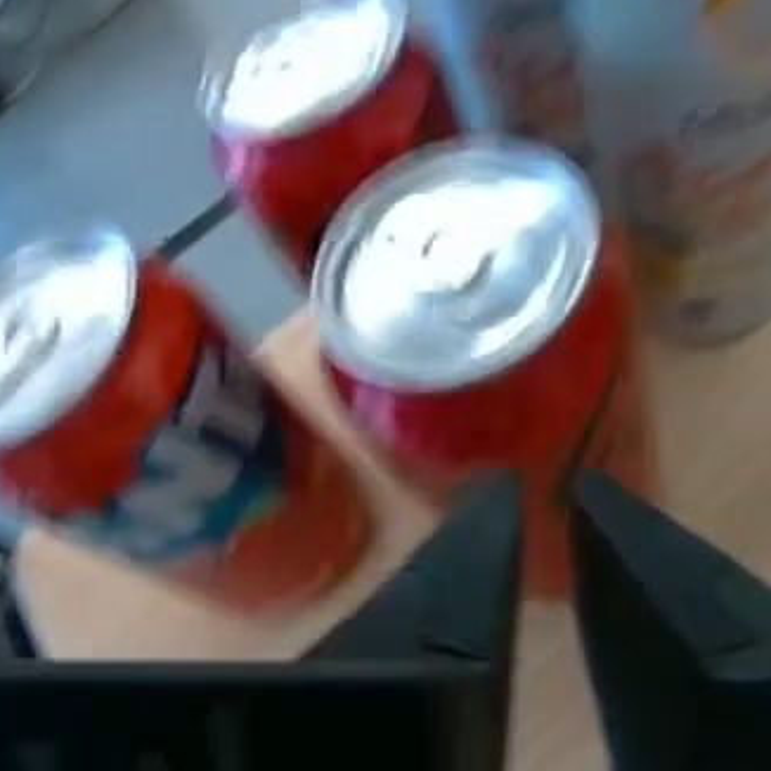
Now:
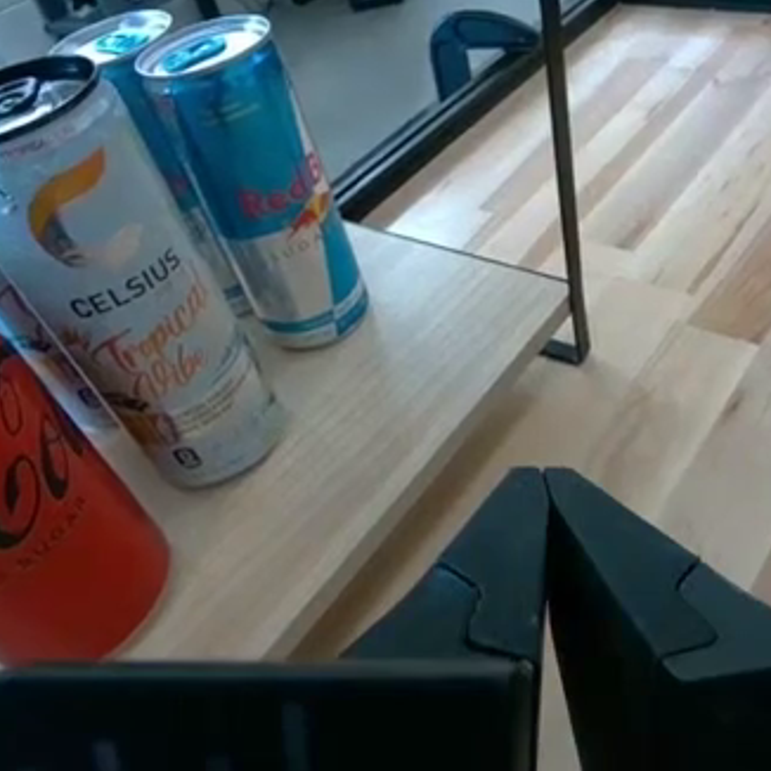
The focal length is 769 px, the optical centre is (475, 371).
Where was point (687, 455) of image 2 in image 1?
out of view
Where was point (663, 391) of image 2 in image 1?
out of view
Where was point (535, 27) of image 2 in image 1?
out of view
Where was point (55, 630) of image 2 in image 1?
hidden
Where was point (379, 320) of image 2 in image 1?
out of view
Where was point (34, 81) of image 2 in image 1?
out of view
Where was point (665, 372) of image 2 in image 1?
out of view
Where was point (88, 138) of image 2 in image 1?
out of view
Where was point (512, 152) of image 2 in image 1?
out of view
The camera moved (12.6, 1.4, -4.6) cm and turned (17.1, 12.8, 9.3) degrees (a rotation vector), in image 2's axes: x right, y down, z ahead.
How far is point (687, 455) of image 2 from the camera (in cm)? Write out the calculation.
Match in image 1: out of view, so can't triangulate
Depth by eye: about 33.3 cm
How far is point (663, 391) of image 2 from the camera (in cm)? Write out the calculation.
Match in image 1: out of view, so can't triangulate
Depth by eye: about 36.1 cm
